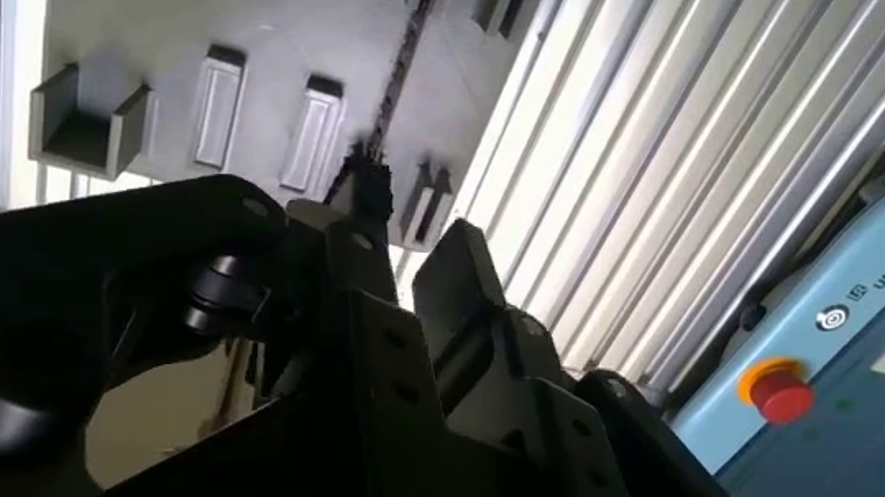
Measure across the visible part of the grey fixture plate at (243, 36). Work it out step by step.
True size ≈ 21.3 cm
Opposite edges: (48, 36), (521, 36)
Size in pixels = 521 - 48 = 473 px
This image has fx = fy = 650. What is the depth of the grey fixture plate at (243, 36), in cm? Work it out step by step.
Distance from the camera = focal length × true size / size in pixels = 650 × 21.3 / 473 = 29.3 cm
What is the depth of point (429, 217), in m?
0.32
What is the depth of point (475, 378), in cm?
11.7
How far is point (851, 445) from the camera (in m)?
0.41
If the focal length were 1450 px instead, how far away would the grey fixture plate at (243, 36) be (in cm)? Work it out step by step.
Distance from the camera = focal length × true size / size in pixels = 1450 × 21.3 / 473 = 65.3 cm
